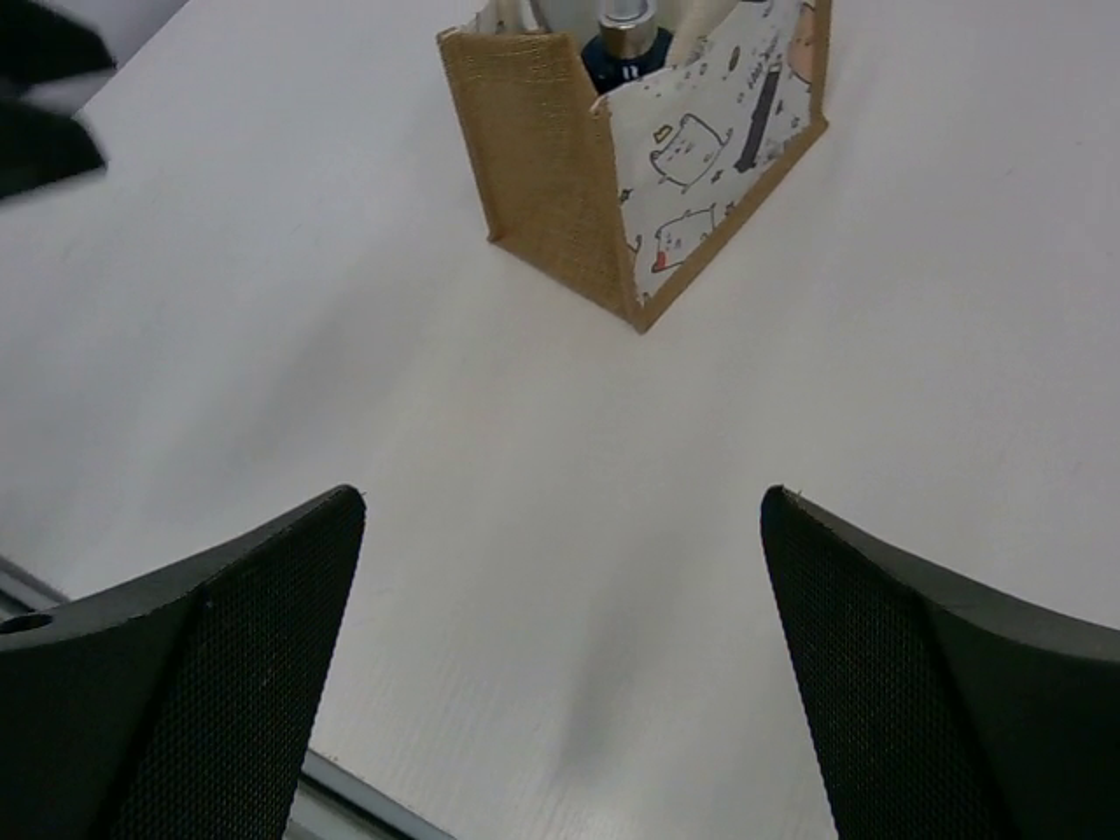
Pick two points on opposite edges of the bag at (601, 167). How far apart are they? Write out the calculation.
Real span ≈ 21.8 cm
Edge pixels: (472, 170), (794, 164)
Apparent span = √((794 - 472)² + (170 - 164)²) = 322 px
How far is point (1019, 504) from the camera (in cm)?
34.7
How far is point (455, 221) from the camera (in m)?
0.496
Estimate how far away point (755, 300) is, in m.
0.427
